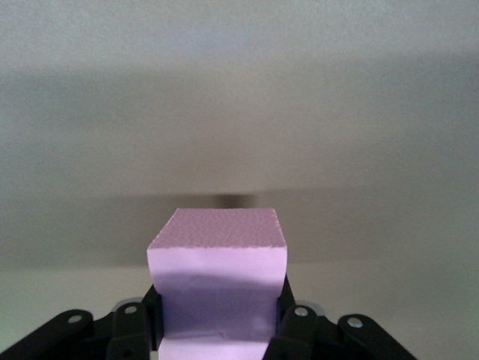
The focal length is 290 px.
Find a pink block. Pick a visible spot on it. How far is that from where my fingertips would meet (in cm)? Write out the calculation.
Where the fingertips would meet: at (223, 293), depth ≈ 16.4 cm
Pink block: at (217, 260), depth ≈ 11.8 cm
Ahead = object depth − fingertip depth = 11.8 − 16.4 = -4.6 cm
Right of the fingertips ≈ 0.0 cm
Down from the fingertips ≈ -3.1 cm
Distance = √(ahead² + right² + down²) = √((-4.6)² + 0.0² + (-3.1)²) = 5.5 cm
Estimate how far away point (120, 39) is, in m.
0.158
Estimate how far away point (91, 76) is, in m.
0.167
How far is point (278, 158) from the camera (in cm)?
18.9
